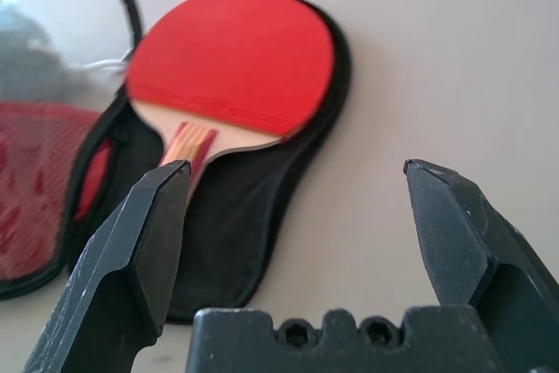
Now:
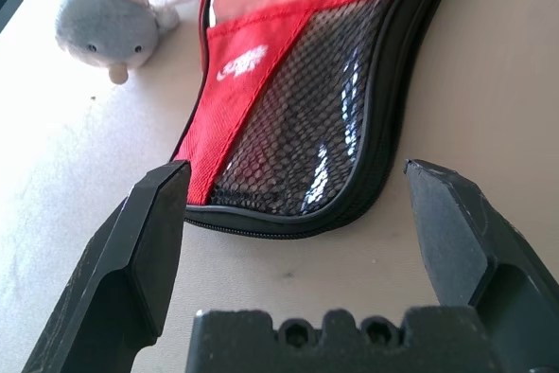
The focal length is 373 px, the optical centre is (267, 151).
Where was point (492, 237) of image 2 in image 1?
on the gripper
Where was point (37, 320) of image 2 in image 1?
out of view
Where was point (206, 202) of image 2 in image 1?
hidden
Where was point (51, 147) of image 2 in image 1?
out of view
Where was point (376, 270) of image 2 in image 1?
hidden
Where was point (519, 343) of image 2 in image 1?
on the gripper
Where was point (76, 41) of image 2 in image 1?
out of view
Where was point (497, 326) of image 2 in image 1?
on the gripper
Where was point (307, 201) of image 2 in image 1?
hidden
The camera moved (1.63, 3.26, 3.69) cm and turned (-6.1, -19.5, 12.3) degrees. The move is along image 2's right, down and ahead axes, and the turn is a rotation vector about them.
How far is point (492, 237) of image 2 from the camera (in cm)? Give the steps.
Same point in image 1: it moves with the camera, so can't triangulate
Depth ~ 8.1 cm
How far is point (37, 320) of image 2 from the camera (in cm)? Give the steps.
Same point in image 1: out of view, so can't triangulate
Depth ~ 23.9 cm
